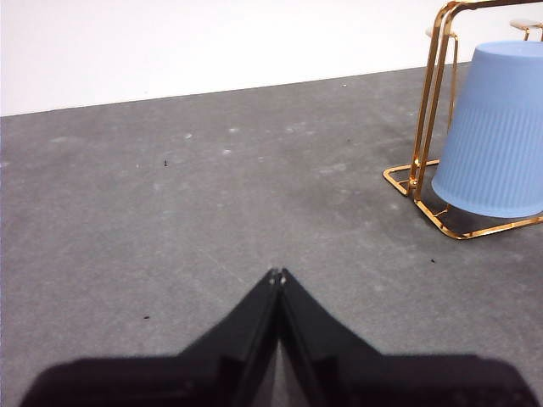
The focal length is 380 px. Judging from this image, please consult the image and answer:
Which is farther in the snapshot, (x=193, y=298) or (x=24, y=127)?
(x=24, y=127)

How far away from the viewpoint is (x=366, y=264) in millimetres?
310

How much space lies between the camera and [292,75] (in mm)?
742

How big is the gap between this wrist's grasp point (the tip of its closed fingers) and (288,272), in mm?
177

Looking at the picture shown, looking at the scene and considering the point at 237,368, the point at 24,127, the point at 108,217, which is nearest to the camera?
the point at 237,368

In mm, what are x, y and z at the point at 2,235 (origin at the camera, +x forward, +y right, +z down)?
(379, -270, 31)

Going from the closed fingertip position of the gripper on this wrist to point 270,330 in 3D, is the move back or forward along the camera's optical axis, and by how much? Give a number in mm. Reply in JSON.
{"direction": "back", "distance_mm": 25}

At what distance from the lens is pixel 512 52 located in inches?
9.53

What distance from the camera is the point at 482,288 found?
281mm

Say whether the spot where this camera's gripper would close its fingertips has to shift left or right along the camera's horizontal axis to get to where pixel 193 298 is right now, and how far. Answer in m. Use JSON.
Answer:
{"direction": "left", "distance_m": 0.064}

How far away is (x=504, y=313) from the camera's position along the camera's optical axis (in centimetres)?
26.2

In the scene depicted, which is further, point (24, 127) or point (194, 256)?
point (24, 127)

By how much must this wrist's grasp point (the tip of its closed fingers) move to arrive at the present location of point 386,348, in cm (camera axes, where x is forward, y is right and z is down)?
(11.3, 6.9, 6.5)

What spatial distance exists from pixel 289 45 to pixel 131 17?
0.273 m

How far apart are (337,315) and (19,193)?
395mm

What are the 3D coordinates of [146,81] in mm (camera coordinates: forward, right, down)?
(705, -239, -223)

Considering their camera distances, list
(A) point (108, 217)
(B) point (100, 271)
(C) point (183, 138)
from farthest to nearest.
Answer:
(C) point (183, 138)
(A) point (108, 217)
(B) point (100, 271)

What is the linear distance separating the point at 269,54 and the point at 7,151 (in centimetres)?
45.3

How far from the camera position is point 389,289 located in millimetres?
286

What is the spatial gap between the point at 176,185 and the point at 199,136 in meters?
0.139

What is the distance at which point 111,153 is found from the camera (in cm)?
52.8

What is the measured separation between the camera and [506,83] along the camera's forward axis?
245 millimetres

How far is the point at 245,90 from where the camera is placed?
728 millimetres

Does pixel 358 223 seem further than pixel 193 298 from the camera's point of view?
Yes

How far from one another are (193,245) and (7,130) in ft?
1.628

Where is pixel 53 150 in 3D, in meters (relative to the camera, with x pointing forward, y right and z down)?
(0.551, -0.320, -0.076)

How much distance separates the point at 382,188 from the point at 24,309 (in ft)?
1.100
